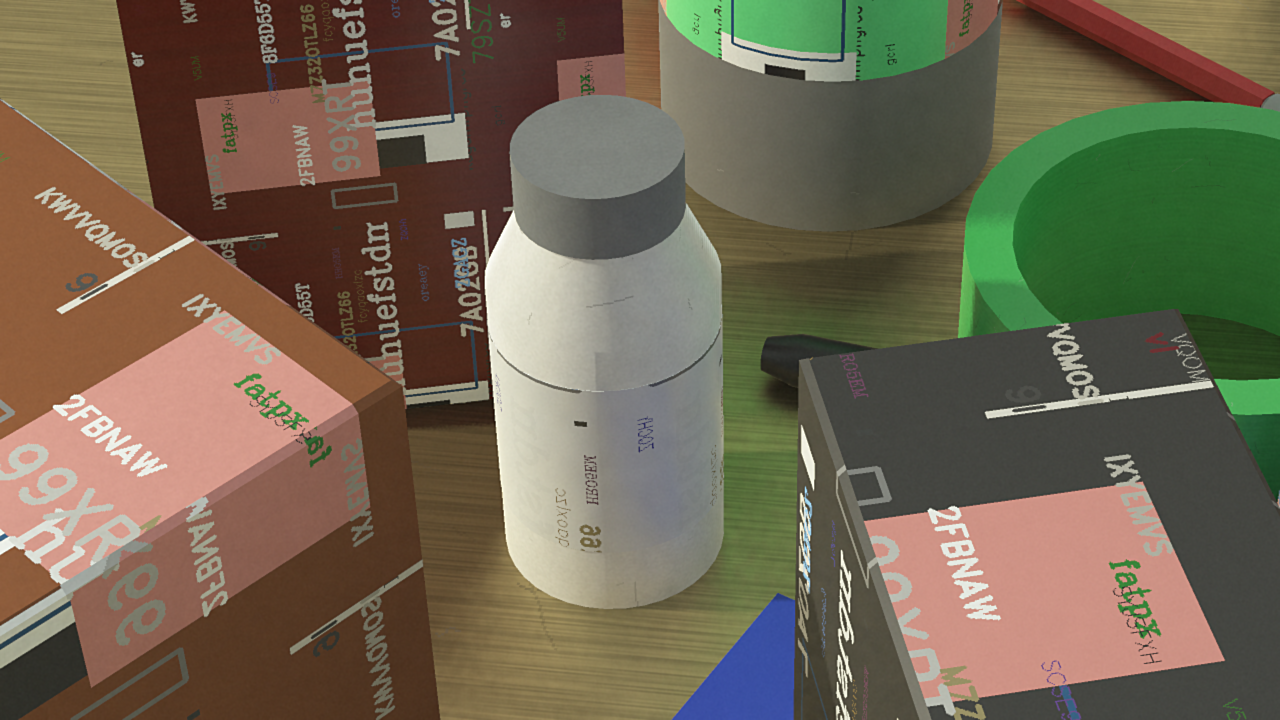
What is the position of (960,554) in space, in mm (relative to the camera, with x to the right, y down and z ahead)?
(30, 18, 246)

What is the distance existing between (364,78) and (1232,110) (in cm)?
17.5

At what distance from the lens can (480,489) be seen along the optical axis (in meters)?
0.528

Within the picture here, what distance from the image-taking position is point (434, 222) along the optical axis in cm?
51.5

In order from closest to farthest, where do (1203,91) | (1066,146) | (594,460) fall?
(594,460)
(1066,146)
(1203,91)

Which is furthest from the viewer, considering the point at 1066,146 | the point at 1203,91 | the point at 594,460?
the point at 1203,91

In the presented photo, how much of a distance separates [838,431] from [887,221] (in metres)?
0.332

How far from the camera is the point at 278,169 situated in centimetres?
50.2

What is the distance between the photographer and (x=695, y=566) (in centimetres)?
50.4

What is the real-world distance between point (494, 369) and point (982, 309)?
0.091 metres

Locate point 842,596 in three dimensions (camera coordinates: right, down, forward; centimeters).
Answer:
(2.0, 2.3, 26.2)

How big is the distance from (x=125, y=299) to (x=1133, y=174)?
297 mm

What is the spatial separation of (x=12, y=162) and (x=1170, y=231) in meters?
0.304

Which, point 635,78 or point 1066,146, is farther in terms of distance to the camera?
point 635,78

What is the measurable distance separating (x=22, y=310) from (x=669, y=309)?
0.192 meters

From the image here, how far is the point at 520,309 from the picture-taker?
464mm

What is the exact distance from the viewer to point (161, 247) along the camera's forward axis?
0.291m

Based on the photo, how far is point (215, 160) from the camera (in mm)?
498

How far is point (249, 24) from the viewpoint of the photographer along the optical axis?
1.576ft

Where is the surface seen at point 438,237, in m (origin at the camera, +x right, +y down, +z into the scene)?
(-0.039, -0.024, 0.518)

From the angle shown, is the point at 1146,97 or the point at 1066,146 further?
the point at 1146,97

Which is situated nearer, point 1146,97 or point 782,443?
point 782,443

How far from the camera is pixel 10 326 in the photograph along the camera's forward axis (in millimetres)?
282
